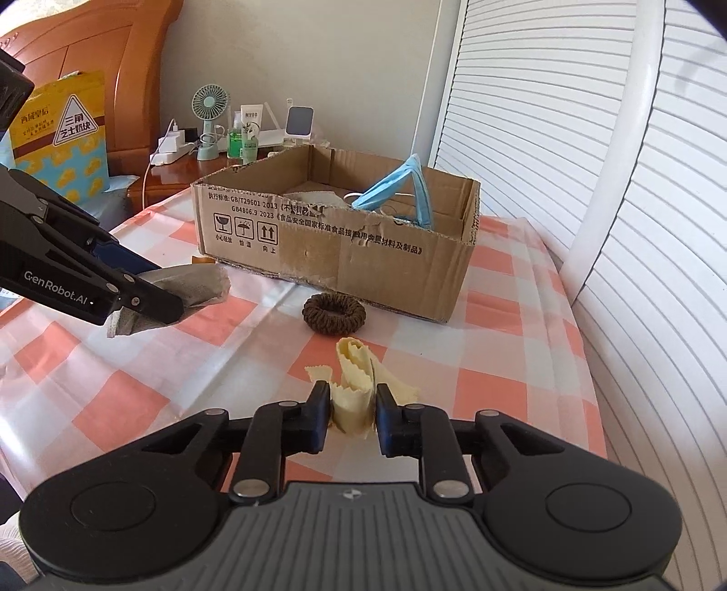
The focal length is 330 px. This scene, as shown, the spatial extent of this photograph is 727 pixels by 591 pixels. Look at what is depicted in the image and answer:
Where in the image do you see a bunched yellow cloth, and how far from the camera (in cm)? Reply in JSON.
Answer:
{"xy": [356, 386], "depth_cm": 13.4}

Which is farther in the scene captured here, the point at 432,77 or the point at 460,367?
the point at 432,77

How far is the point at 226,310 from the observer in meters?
0.266

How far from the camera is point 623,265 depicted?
29.9cm

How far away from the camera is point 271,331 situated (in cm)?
25.3

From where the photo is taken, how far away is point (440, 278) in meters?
0.251

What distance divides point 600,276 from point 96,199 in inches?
38.67

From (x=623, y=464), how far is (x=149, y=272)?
0.491 metres

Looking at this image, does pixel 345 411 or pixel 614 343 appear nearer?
pixel 345 411

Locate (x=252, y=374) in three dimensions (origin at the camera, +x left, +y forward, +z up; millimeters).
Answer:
(67, 218, -42)

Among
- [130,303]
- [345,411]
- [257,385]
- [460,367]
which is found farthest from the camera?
[460,367]

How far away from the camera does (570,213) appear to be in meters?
0.431

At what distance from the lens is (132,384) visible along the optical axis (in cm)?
19.2

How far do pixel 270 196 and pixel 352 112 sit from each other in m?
0.869

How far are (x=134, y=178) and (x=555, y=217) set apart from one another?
97.3 cm

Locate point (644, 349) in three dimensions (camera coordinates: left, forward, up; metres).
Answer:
(-0.313, 0.264, -0.041)

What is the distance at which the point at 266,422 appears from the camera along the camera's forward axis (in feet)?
0.273

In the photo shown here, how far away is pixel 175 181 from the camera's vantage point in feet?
2.140
